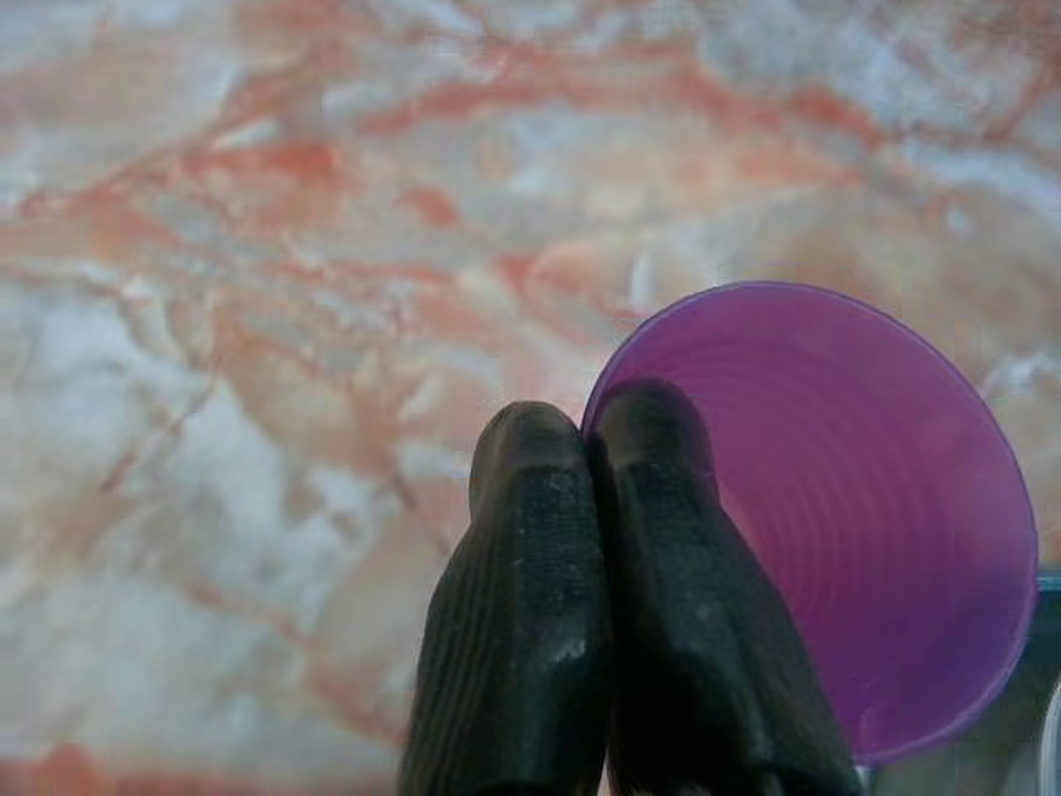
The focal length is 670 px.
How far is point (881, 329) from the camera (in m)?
0.120
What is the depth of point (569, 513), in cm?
6.9
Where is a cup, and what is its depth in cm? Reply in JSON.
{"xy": [862, 516], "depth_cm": 13.4}
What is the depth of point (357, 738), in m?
0.170
